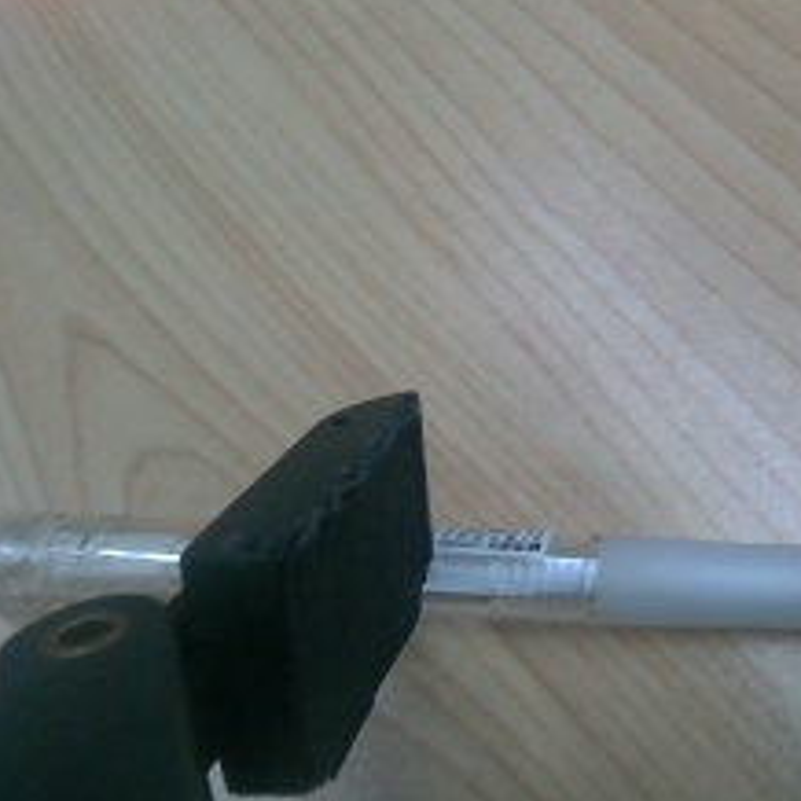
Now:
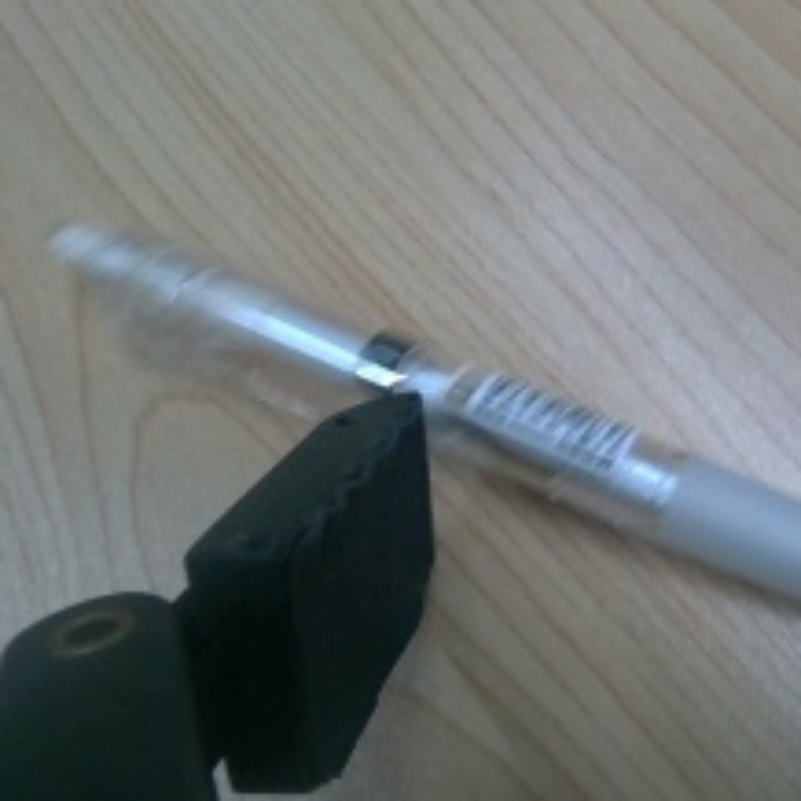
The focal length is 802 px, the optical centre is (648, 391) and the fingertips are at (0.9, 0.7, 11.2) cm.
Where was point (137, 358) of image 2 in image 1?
[126, 423]
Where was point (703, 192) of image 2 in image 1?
[642, 239]
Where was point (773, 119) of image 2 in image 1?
[705, 167]
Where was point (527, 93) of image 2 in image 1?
[478, 155]
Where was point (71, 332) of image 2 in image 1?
[65, 399]
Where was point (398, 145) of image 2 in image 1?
[360, 209]
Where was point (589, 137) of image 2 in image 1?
[537, 194]
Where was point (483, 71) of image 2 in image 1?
[437, 136]
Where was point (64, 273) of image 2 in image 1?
[57, 344]
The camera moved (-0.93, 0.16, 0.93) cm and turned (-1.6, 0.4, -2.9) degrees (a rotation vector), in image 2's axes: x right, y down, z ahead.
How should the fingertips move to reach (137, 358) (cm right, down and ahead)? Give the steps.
Same point in image 1: (126, 423)
Lens distortion: small, but the shift is too small to rely on once the turn is undone
Estimated depth ≈ 11.8 cm
Right of the camera = (x - centre x) * depth / focal length = (137 - 648) * 11.8 / 802 = -7.5 cm
Down from the camera = (y - centre y) * depth / focal length = (358 - 391) * 11.8 / 802 = -0.5 cm
Offset = (right, down, depth) - fingertips = (-7.5, -0.5, 11.8) - (0.9, 0.7, 11.2) = (-8.4, -1.2, 0.6) cm
Between the fingers? no
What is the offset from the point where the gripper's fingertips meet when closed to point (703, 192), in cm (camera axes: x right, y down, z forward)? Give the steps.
Same point in image 1: (642, 239)
Lens distortion: small
Corrected for the turn = (642, 239) rotated by (1.6, -0.4, 2.9) degrees = (645, 215)
Shift in x = 645 - 703 = -58 px
Pixels from centre = 645 - 648 = -3 px
Depth = (focal length * move right - pixels from centre * move ahead) / shift = (802 * (-0.93) - (-3) * 0.93) / (-58) = (-745.86 - (-2.79)) / (-58) = -743.07 / (-58) = 12.8 cm
Right of the camera = (x - centre x) * depth / focal length = (703 - 648) * 12.8 / 802 = 0.9 cm
Down from the camera = (y - centre y) * depth / focal length = (192 - 391) * 12.8 / 802 = -3.2 cm
Offset = (right, down, depth) - fingertips = (0.9, -3.2, 12.8) - (0.9, 0.7, 11.2) = (0.0, -3.9, 1.6) cm
Between the fingers? no
